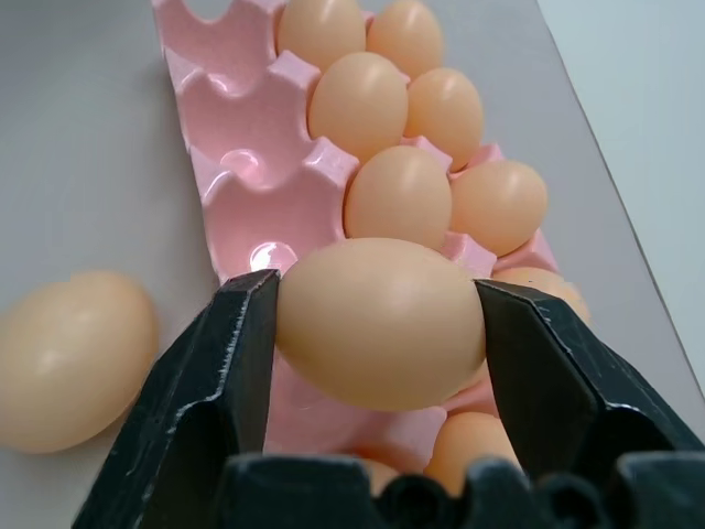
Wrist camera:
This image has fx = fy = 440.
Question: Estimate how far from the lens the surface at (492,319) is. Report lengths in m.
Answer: 0.093 m

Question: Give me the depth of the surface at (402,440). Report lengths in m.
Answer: 0.125 m

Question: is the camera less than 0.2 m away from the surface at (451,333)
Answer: Yes

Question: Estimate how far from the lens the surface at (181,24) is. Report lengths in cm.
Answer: 17.7 cm

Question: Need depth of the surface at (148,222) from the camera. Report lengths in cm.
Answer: 16.0 cm

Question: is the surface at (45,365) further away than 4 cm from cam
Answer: Yes

